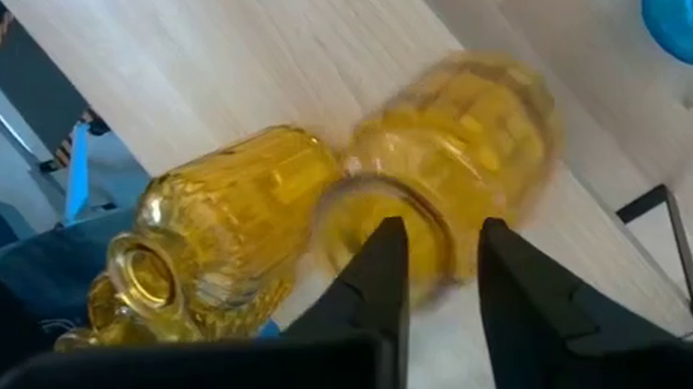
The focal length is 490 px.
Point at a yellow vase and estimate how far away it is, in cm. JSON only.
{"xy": [210, 248], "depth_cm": 18.3}
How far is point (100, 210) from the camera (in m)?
1.79
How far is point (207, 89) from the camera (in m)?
0.26
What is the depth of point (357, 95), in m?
0.23
